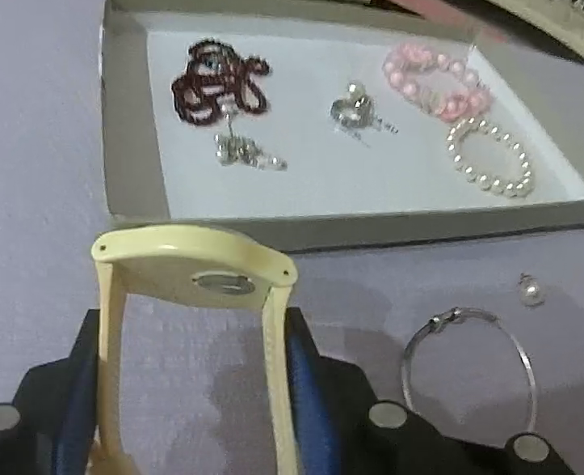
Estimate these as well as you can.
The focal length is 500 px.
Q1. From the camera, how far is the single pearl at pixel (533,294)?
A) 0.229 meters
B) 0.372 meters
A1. A

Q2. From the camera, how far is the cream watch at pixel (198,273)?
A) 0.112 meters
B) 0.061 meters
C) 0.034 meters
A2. A

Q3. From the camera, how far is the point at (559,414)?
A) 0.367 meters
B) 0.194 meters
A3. B

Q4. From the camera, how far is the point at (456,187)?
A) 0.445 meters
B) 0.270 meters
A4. B

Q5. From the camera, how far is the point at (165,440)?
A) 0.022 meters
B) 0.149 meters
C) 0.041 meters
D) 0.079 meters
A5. B

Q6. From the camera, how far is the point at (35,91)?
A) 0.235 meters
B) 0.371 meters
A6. A

